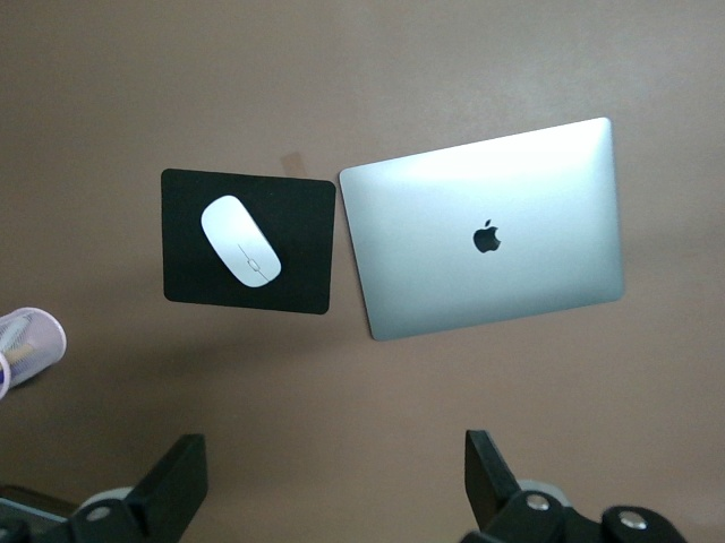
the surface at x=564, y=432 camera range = 565 mm
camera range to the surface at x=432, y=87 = 479 mm
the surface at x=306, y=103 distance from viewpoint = 488 mm
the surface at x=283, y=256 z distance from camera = 526 mm
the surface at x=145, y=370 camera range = 569 mm
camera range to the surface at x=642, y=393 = 549 mm
